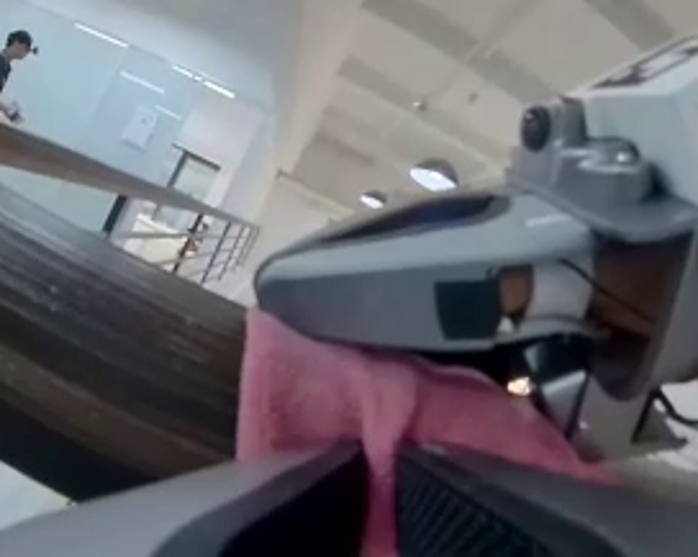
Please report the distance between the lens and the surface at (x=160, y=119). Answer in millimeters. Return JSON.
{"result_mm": 4073}

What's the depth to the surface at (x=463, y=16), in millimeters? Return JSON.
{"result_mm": 3119}

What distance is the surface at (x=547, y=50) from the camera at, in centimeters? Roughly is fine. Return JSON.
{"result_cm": 298}

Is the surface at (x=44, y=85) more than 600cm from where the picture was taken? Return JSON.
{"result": false}

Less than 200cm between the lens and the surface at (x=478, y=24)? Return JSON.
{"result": false}

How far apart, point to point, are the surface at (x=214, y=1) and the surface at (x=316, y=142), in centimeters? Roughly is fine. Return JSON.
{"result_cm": 343}

